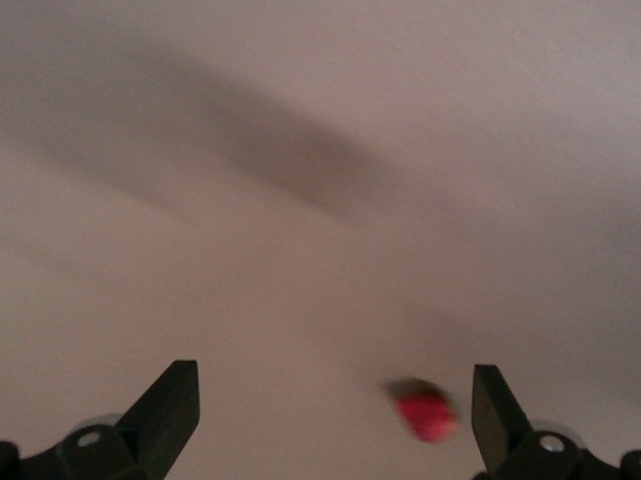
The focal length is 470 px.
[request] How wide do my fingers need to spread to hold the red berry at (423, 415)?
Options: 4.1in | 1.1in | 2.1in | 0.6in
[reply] 1.1in
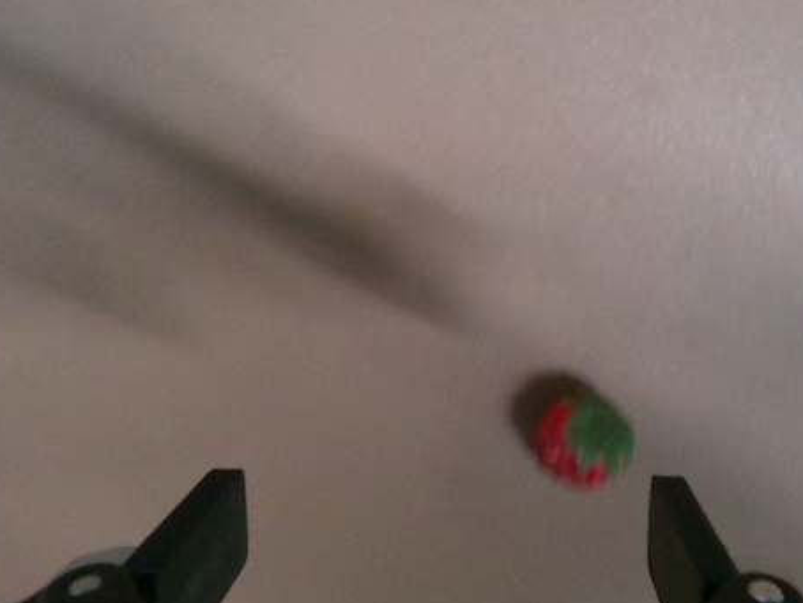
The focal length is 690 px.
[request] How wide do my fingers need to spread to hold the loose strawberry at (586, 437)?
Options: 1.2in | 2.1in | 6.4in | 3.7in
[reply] 1.2in
